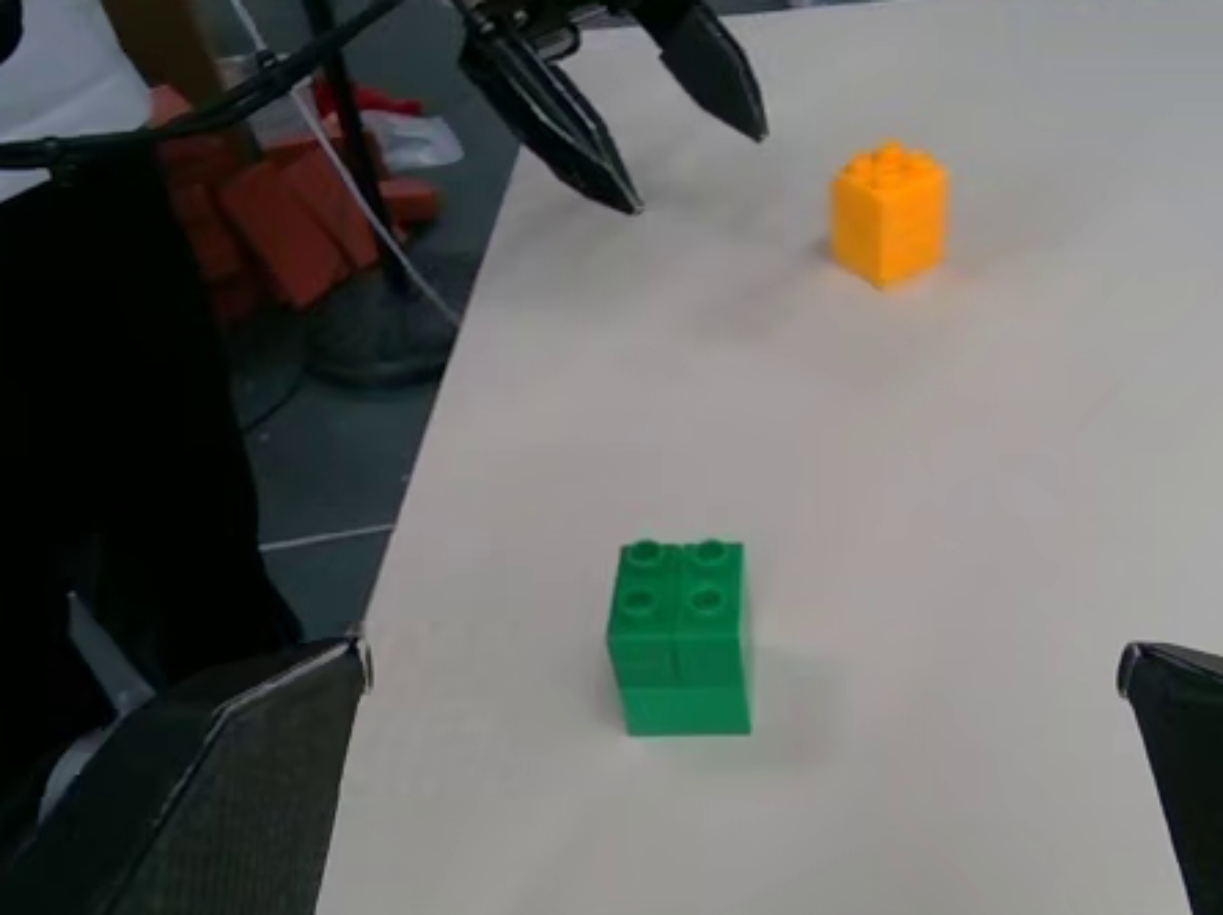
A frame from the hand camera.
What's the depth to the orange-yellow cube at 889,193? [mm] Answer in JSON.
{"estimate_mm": 379}
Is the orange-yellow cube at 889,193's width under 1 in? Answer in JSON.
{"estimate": false}
